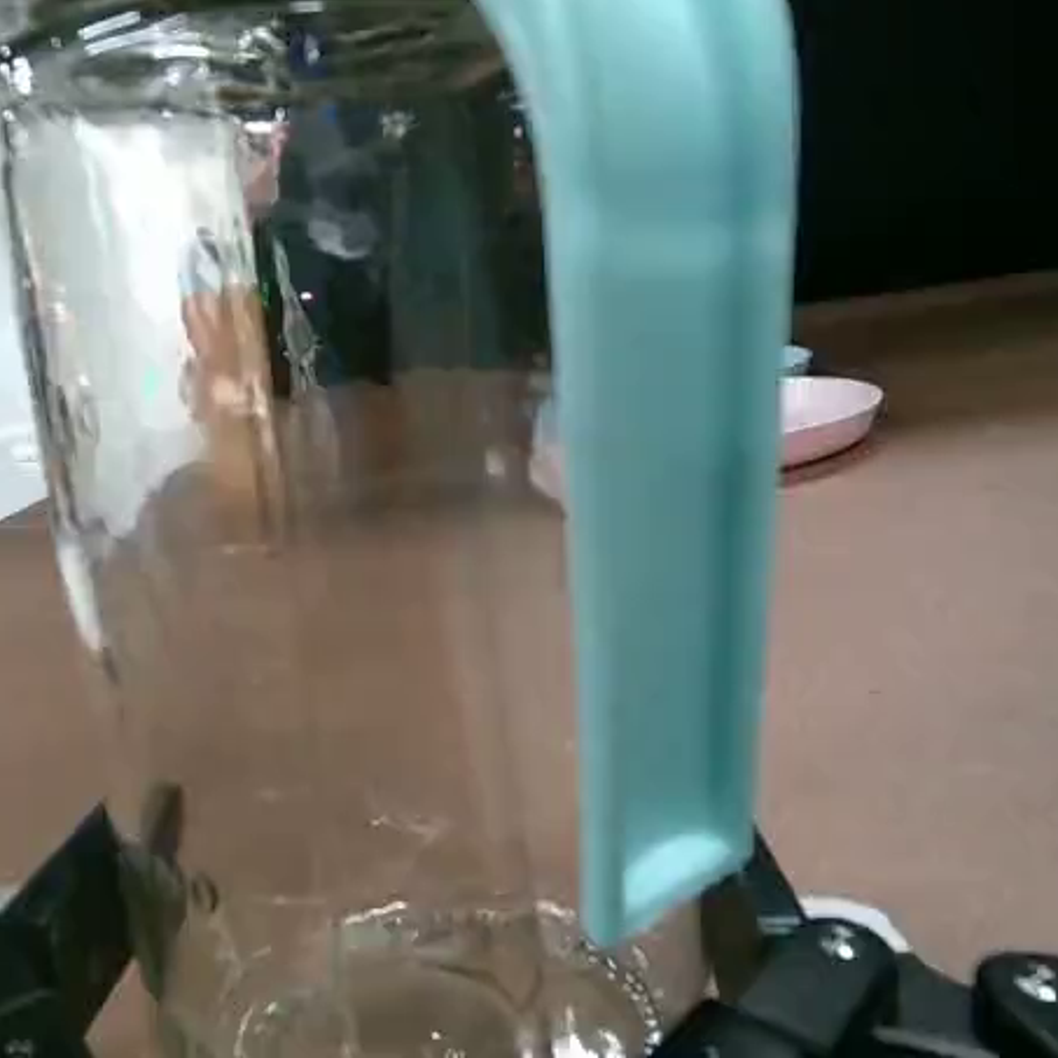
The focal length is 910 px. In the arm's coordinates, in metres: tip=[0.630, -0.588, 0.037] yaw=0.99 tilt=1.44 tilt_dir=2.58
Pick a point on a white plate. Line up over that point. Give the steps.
White plate: pixel (811, 433)
Going straight down, the gripper lands at: (468, 974)
Gap right in the picture ≈ 0.166 m
Gap up in the picture ≈ 0.308 m
Picture right, in the arm's axes = (cos(yaw), sin(yaw)) = (cos(0.99), sin(0.99)) = (0.549, 0.836)
Picture up, in the arm's axes = (-sin(yaw), cos(yaw)) = (-0.836, 0.549)
Move = gap right · picture right + gap up · picture up = 0.166 · (0.549, 0.836) + 0.308 · (-0.836, 0.549) = (-0.166, 0.308) m
Target = tip + move = (0.630, -0.588) + (-0.166, 0.308) = (0.464, -0.280) m
Length of the move = √((-0.166)² + 0.308²) = 0.350 m
Lined up before the move (within 0.02 m)? 0.350 ≥ 0.02, so no
